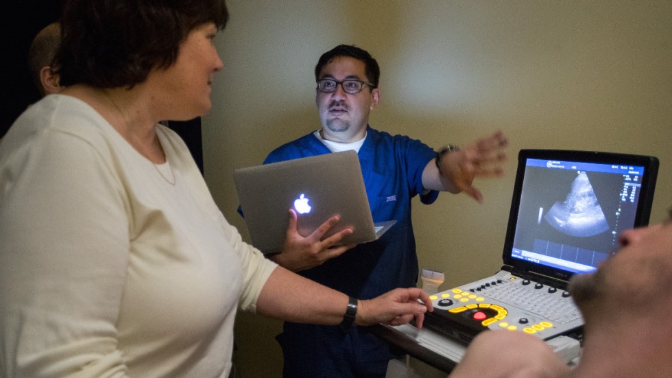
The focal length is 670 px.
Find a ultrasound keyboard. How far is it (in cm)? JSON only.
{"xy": [504, 309], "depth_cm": 118.9}
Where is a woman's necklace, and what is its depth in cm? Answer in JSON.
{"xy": [156, 166], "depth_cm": 97.6}
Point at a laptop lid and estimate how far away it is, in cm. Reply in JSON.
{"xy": [306, 198], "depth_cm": 134.5}
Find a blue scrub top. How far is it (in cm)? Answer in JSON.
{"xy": [385, 204], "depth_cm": 166.5}
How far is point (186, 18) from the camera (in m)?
0.95
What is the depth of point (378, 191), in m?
1.67
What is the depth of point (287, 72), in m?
2.02
